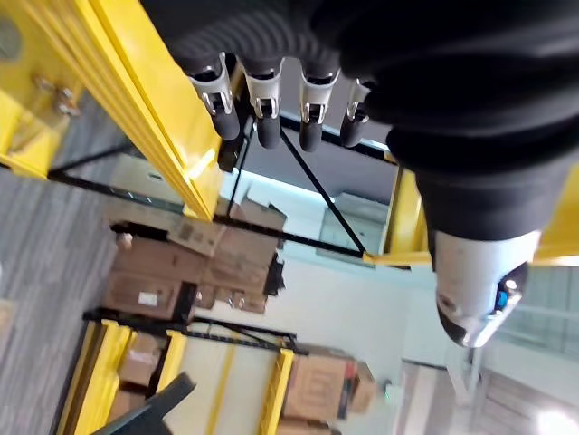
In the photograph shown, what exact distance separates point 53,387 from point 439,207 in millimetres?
1973

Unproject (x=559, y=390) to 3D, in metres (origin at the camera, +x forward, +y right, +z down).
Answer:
(2.008, 1.900, 1.132)

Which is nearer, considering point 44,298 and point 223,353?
point 44,298

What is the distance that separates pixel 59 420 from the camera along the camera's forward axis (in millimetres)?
1510

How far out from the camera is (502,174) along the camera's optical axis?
56 millimetres

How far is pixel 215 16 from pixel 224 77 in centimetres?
6.4

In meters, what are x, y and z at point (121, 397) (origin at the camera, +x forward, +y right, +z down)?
(1.594, -0.985, 0.927)

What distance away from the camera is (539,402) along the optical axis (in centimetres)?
212.1

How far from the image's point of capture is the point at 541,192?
60 millimetres

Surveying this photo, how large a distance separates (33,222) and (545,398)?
326.6 centimetres

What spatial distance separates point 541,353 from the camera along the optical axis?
2218 millimetres

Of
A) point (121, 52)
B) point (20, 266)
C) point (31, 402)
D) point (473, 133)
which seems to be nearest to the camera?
point (473, 133)

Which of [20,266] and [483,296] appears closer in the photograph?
[483,296]

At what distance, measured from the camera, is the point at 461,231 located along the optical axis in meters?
0.072

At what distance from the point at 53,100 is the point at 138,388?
1.593 metres

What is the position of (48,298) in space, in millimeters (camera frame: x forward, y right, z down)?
(1190, -1047, 276)

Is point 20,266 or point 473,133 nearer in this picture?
point 473,133

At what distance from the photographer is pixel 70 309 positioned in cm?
136.3

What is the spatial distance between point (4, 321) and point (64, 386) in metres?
0.740

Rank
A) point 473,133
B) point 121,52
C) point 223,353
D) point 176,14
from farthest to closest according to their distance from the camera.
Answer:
1. point 223,353
2. point 121,52
3. point 176,14
4. point 473,133

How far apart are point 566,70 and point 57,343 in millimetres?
1826

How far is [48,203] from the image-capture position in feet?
3.440

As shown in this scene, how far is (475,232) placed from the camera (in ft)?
0.230
